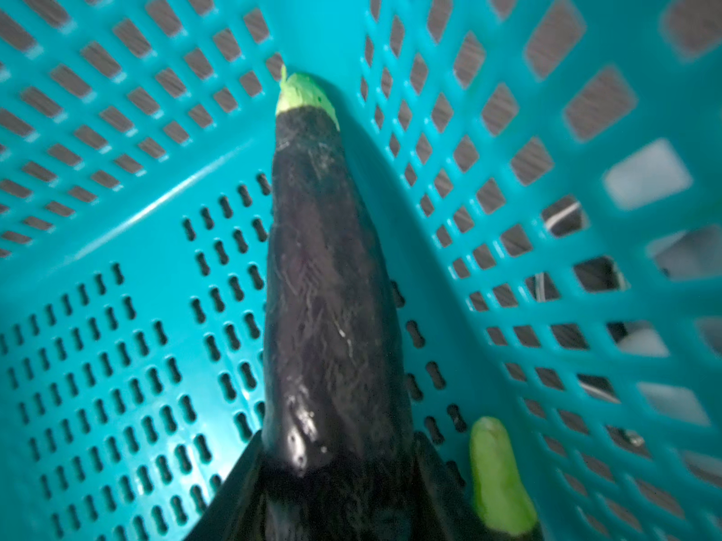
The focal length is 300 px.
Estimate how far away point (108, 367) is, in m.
0.128
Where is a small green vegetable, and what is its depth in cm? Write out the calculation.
Position in the image: (497, 479)
Endpoints: (473, 486), (518, 470)
Span in pixels = sqrt((518 - 473)^2 + (486 - 470)^2) = 48 px
Real span ≈ 1.4 cm
Distance from the camera = focal length * real span / span in pixels = 300 * 1.4 / 48 = 8.8 cm
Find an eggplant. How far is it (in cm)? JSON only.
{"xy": [328, 280], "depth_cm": 7.2}
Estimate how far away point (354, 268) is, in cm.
7.4
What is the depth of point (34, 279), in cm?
13.2
